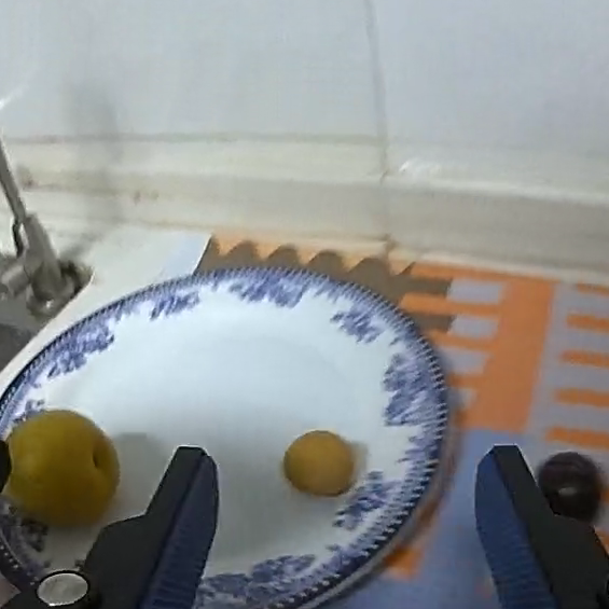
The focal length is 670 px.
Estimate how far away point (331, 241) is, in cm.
40.0
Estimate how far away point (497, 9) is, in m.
0.31
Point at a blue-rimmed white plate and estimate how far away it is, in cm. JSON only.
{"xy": [412, 393], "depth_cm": 28.5}
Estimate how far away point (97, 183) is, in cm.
46.7
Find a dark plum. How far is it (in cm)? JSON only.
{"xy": [572, 482], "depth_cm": 22.1}
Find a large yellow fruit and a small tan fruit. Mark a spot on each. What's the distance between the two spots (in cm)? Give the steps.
Large yellow fruit: at (61, 468), depth ≈ 23.1 cm
Small tan fruit: at (319, 462), depth ≈ 24.7 cm
Difference in the image plane ≈ 9.9 cm
Depth difference = 24.7 - 23.1 = 1.6 cm
Distance = √(difference in the image plane² + depth difference²) = √(9.9² + 1.6²) = 10.0 cm
